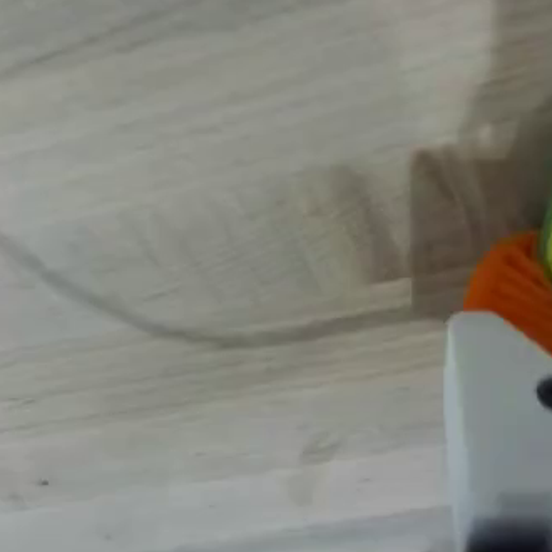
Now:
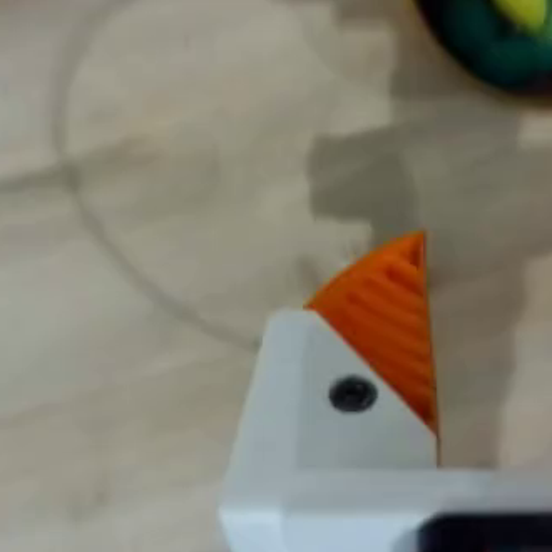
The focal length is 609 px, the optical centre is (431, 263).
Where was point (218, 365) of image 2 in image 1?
[206, 266]
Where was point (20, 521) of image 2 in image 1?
out of view
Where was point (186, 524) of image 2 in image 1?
[172, 479]
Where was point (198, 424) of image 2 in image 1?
[178, 352]
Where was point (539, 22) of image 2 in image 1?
out of view
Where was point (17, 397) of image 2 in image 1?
out of view
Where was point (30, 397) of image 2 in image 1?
out of view
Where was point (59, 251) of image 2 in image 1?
out of view
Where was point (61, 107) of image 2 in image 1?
out of view
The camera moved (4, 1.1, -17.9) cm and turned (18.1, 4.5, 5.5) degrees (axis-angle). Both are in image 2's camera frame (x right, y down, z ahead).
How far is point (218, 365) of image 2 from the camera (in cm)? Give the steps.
In image 1: (206, 266)
Lens distortion: small
Corrected for the turn = (206, 266) rotated by (-18.1, -4.5, -5.5) degrees = (145, 496)
Parallax in y = 496 − 365 = 131 px
Pixels from centre = 496 − 263 = 233 px
Depth = (focal length × move down − pixels from centre × move ahead) ÷ parallax = (609 × 1.1 − 233 × (-17.9)) ÷ 131 = (669.9 − (-4170.7)) ÷ 131 = 4840.6 ÷ 131 = 37.0 cm
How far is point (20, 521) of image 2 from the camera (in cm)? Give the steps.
In image 1: out of view, so can't triangulate
Depth by eye ≈ 37.2 cm
